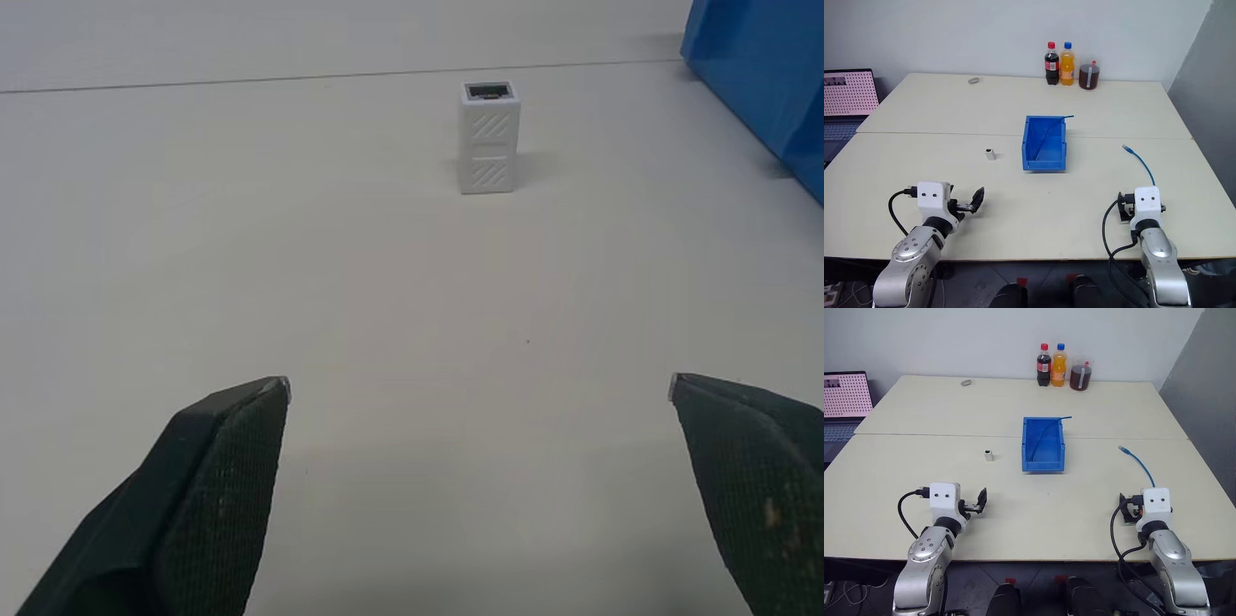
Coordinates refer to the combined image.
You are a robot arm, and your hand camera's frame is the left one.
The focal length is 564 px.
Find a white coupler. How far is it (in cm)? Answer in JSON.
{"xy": [492, 138], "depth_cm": 19.6}
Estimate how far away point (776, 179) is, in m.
0.22
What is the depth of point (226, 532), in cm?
7.2
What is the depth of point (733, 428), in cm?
8.0
